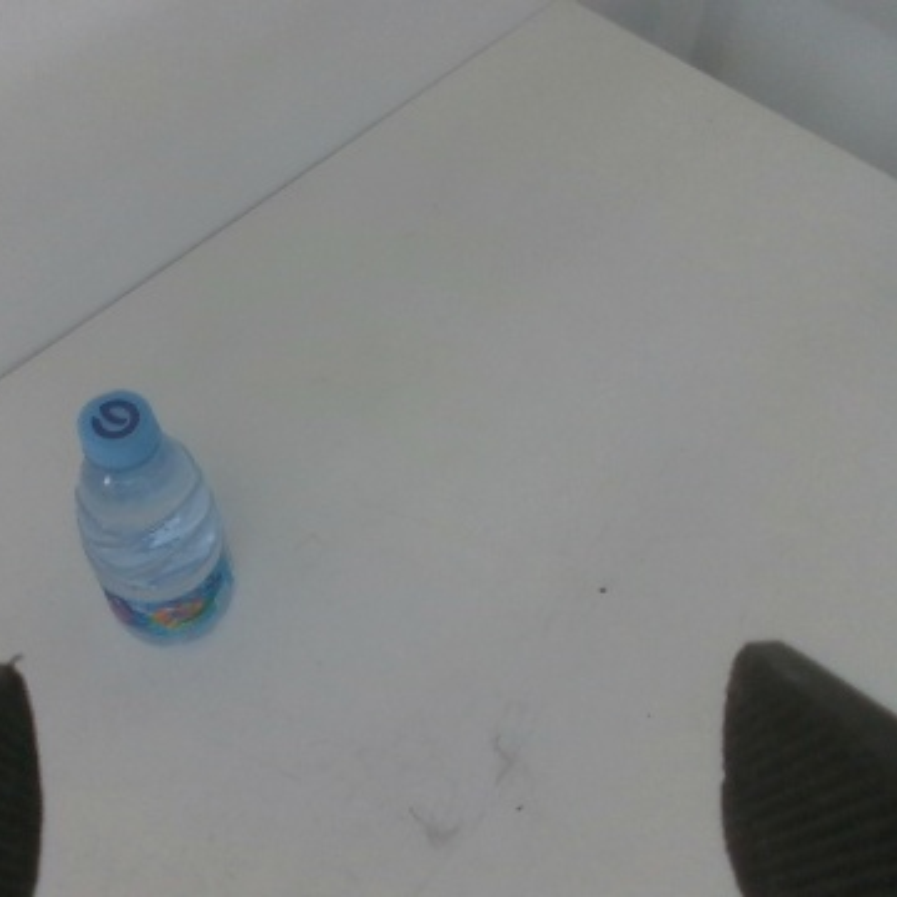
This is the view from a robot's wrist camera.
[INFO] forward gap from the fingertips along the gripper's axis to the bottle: 33.7cm.
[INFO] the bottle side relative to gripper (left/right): Left.
